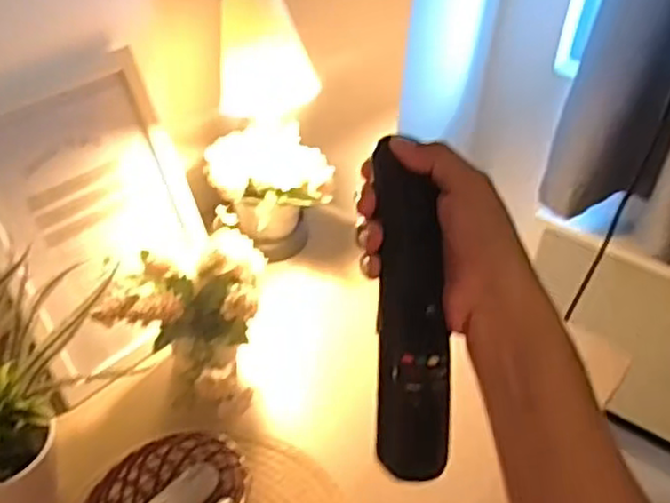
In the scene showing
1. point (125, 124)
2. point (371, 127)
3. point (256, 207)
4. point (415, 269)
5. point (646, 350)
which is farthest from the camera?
point (646, 350)

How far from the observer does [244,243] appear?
764 millimetres

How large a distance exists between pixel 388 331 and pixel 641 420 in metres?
0.965

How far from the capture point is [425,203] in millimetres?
384

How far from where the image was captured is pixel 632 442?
120.4 cm

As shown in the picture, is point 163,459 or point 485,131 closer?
point 163,459

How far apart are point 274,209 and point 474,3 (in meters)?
0.436

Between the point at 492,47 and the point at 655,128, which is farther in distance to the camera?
the point at 492,47

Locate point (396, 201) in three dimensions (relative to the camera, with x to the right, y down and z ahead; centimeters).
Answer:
(3.3, -2.7, 38.1)

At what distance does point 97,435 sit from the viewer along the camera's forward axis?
0.723 metres

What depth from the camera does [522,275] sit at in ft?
1.186

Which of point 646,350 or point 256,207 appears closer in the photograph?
point 256,207

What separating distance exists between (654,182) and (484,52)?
13.06 inches

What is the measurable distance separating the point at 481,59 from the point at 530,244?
0.311 m

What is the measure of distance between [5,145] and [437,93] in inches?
24.64

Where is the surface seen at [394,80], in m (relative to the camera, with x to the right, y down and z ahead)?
(0.080, -0.233, 0.972)

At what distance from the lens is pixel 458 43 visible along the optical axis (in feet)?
3.476

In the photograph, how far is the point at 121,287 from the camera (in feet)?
2.352

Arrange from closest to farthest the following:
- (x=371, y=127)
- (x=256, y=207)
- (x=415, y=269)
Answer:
(x=415, y=269) < (x=256, y=207) < (x=371, y=127)

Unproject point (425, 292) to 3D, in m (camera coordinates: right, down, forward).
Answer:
(0.049, 0.022, 0.383)

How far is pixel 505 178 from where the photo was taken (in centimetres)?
118.6

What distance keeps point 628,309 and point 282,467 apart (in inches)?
26.03

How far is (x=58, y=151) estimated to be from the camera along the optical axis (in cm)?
72.2
